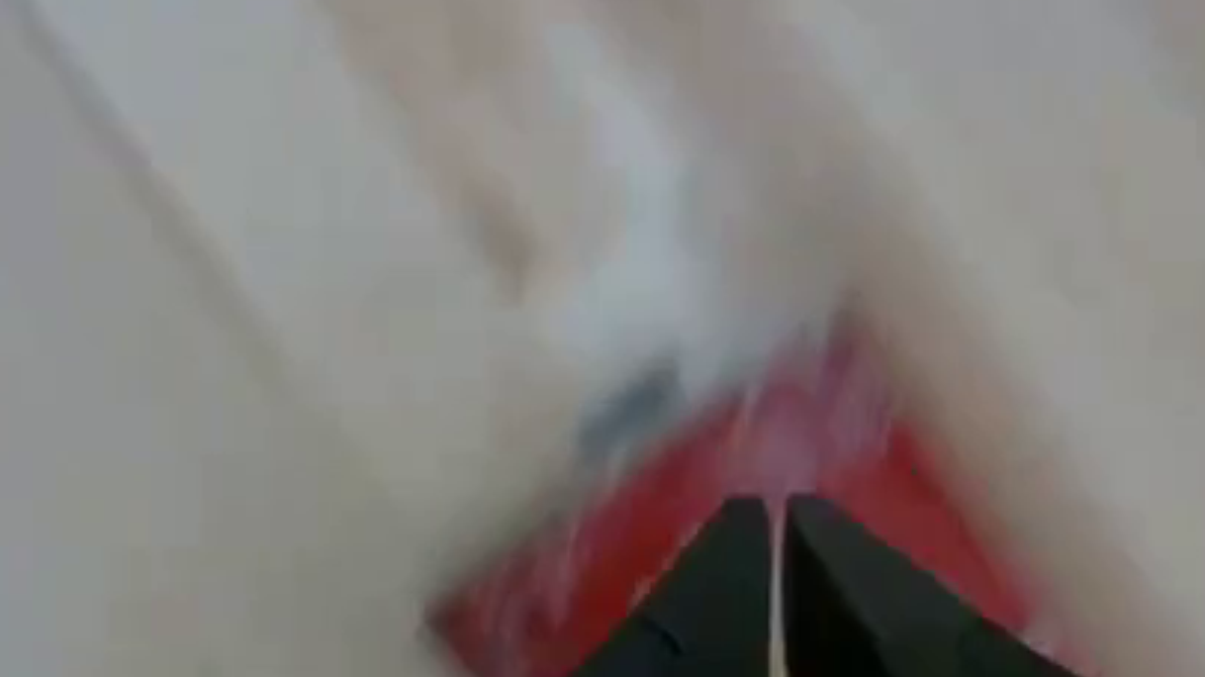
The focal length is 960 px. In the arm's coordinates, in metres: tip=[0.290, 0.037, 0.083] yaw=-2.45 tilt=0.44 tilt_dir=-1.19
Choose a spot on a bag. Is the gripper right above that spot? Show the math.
Bag: pixel (612, 574)
Where the gripper would land: (679, 490)
Gap right in the picture ≈ -0.013 m
Gap up in the picture ≈ -0.015 m
Picture right, in the arm's axes = (cos(yaw), sin(yaw)) = (cos(-2.45), sin(-2.45)) = (-0.770, -0.638)
Picture up, in the arm's axes = (-sin(yaw), cos(yaw)) = (0.638, -0.770)
Move = gap right × picture right + gap up × picture up = -0.013 × (-0.770, -0.638) + (-0.015) × (0.638, -0.770) = (0.000, 0.020) m
Target = tip + move = (0.290, 0.037) + (0.000, 0.020) = (0.290, 0.057) m
Length of the move = √(0.000² + 0.020²) = 0.02000 m
Lined up (within 0.02 m)? 0.02000 ≥ 0.02, so no
